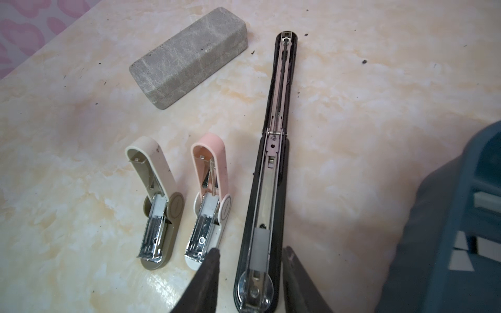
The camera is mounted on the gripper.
(1) Suppose the black stapler at (271, 168) and the beige mini stapler at (157, 203) swapped spots. In the image, which side of the black stapler at (271, 168) would the beige mini stapler at (157, 203) then be on: left or right?
Solution: right
(2) To crop away whatever lies beyond the black stapler at (271, 168), on the side opposite the beige mini stapler at (157, 203), which edge of the image would you trim, right or left?
Solution: right
